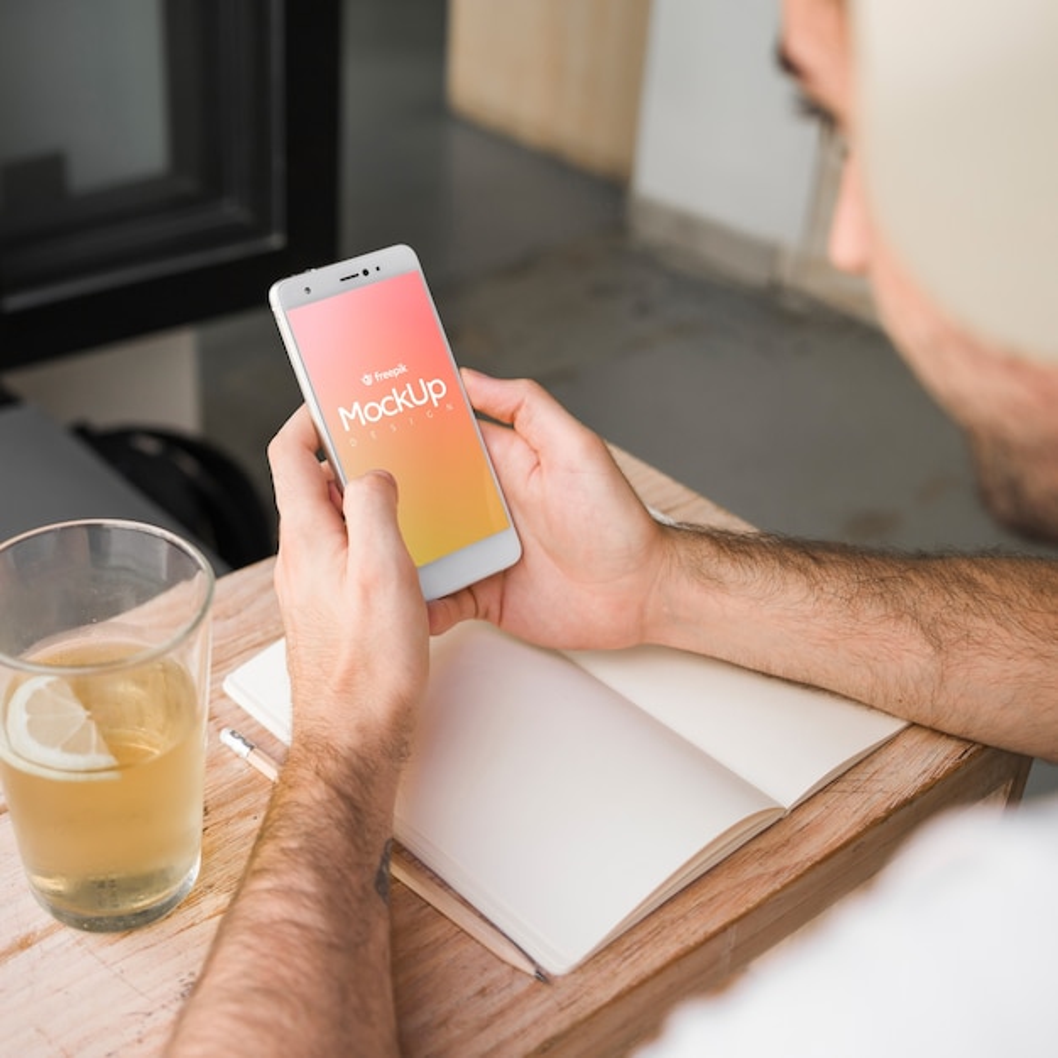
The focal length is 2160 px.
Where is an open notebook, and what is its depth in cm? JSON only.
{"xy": [590, 774], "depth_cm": 82.3}
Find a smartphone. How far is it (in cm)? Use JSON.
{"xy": [398, 408], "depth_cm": 90.2}
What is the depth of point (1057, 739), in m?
0.893
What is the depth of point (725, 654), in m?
0.909
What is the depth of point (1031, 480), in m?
0.563
